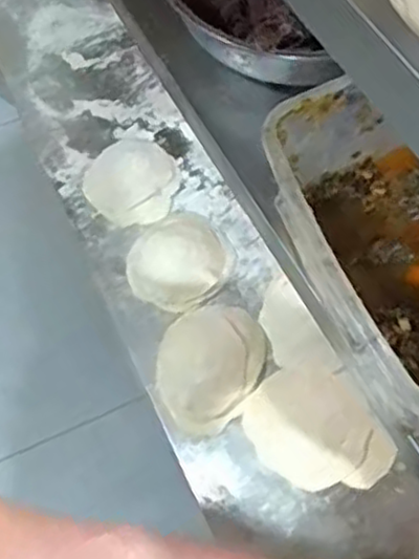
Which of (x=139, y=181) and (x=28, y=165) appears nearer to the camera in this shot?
(x=139, y=181)

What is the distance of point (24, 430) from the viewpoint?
1.479m

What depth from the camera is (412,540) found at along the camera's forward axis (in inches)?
28.35

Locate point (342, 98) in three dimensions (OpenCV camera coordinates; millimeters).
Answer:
(82, -112, 447)

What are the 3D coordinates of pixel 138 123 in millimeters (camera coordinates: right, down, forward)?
(-86, -188, 882)

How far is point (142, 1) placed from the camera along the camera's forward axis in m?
0.614

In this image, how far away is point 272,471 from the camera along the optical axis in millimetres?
739

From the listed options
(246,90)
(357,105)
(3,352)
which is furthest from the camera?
(3,352)

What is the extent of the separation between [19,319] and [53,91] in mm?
748

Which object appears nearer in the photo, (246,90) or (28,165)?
(246,90)

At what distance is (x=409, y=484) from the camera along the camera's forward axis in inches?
28.66

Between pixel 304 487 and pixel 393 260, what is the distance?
0.300 m

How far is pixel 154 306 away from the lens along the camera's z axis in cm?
80.1

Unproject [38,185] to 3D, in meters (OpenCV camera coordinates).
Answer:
(-0.363, -0.202, 1.581)

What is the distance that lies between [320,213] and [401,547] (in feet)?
1.162

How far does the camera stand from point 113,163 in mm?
843

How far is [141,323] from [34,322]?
79.6 centimetres

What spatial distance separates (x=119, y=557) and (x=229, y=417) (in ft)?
1.160

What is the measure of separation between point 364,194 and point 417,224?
0.042m

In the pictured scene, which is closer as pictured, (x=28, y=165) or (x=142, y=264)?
(x=142, y=264)

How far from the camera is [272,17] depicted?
0.543m

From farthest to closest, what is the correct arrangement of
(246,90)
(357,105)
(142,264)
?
(142,264) → (246,90) → (357,105)

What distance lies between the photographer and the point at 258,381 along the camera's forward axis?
0.779m
